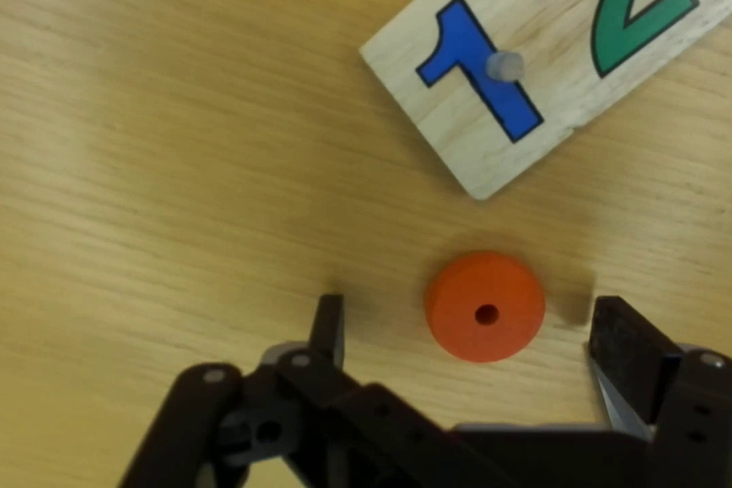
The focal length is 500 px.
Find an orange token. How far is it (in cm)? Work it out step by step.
Location: (484, 291)
Edges: (443, 347), (526, 265)
Size in the image = √((526 − 443)² + (347 − 265)²) = 117 px
Actual size ≈ 3.7 cm
Distance = focal length × actual size / size in the image = 500 × 3.7 / 117 = 15.8 cm
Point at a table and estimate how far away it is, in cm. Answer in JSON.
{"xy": [144, 204], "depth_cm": 15.0}
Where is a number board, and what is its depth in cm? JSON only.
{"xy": [554, 78], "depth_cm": 12.9}
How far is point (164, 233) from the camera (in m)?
0.153
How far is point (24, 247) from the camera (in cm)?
15.4
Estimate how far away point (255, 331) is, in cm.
16.6
